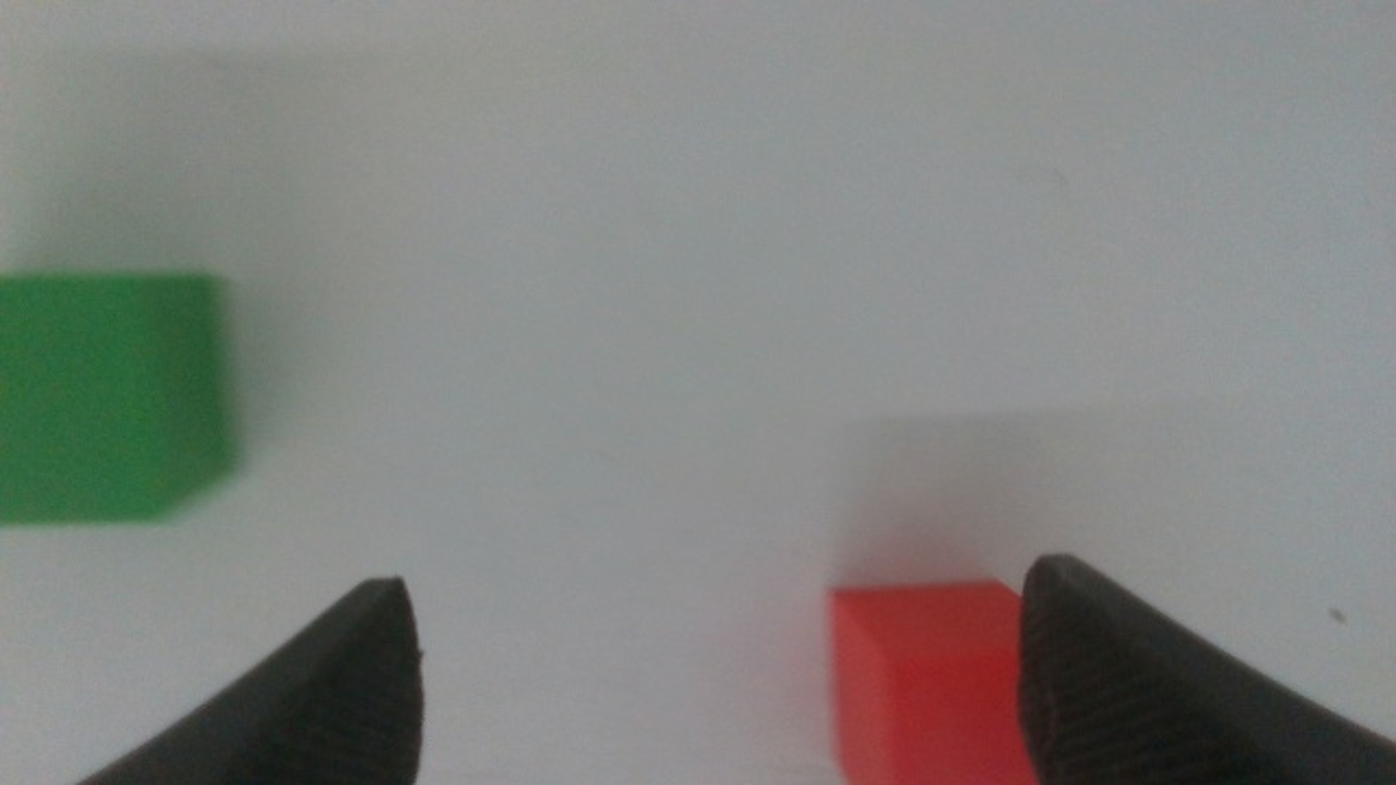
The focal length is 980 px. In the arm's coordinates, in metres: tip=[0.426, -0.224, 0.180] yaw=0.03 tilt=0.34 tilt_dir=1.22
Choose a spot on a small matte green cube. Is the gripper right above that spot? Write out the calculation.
Small matte green cube: at (114, 402)
Going straight down, the gripper lands at: (650, 468)
Gap right in the image ≈ -0.112 m
Gap up in the image ≈ 0.028 m
Image right, in the arm's axes = (cos(yaw), sin(yaw)) = (cos(0.03), sin(0.03)) = (1.000, 0.030)
Image up, in the arm's axes = (-sin(yaw), cos(yaw)) = (-0.030, 1.000)
Move = gap right × image right + gap up × image up = -0.112 × (1.000, 0.030) + 0.028 × (-0.030, 1.000) = (-0.113, 0.025) m
Goal = tip + move = (0.426, -0.224) + (-0.113, 0.025) = (0.313, -0.199) m
Distance to move = √((-0.113)² + 0.025²) = 0.116 m
Lined up (within 0.02 m)? 0.116 ≥ 0.02, so no
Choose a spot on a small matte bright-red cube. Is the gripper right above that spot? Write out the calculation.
Small matte bright-red cube: at (923, 635)
Going straight down, the gripper lands at: (650, 468)
Gap right in the image ≈ 0.061 m
Gap up in the image ≈ -0.039 m
Image right, in the arm's axes = (cos(yaw), sin(yaw)) = (cos(0.03), sin(0.03)) = (1.000, 0.030)
Image up, in the arm's axes = (-sin(yaw), cos(yaw)) = (-0.030, 1.000)
Move = gap right × image right + gap up × image up = 0.061 × (1.000, 0.030) + (-0.039) × (-0.030, 1.000) = (0.062, -0.037) m
Goal = tip + move = (0.426, -0.224) + (0.062, -0.037) = (0.488, -0.261) m
Distance to move = √(0.062² + (-0.037)²) = 0.072 m
Lined up (within 0.02 m)? 0.072 ≥ 0.02, so no
